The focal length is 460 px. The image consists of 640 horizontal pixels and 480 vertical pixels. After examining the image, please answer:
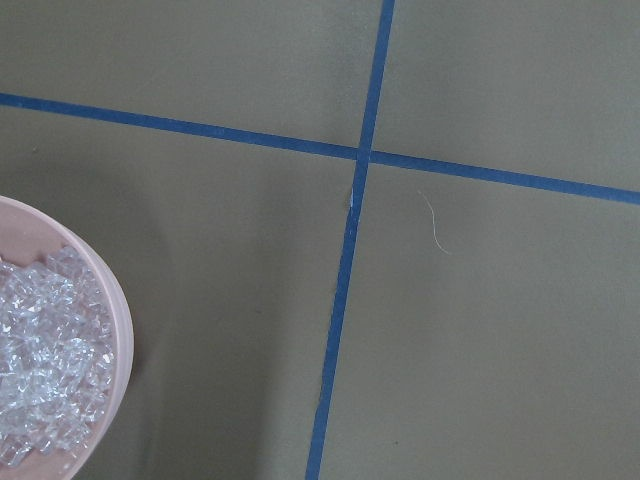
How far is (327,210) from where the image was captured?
376 millimetres

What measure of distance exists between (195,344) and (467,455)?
23.0 cm

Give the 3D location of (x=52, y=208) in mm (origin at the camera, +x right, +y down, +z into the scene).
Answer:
(-220, -25, 378)

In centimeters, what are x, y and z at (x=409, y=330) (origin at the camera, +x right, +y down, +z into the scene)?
(7.0, 7.3, 36.7)

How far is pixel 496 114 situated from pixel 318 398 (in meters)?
0.272

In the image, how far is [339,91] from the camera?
385 mm

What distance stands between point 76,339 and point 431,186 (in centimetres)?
29.1

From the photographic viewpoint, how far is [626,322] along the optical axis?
1.205 feet

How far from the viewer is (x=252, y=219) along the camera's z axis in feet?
1.232

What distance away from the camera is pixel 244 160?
1.246ft

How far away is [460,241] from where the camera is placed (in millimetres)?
373

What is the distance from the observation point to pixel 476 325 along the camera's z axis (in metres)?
0.368

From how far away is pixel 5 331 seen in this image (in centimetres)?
32.1

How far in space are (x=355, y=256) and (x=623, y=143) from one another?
24.0 cm

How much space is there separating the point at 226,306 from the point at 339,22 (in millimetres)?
255

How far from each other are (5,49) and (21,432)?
309 millimetres

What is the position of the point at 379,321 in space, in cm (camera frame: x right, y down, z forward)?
(4.6, 6.6, 36.8)

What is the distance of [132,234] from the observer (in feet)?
1.229
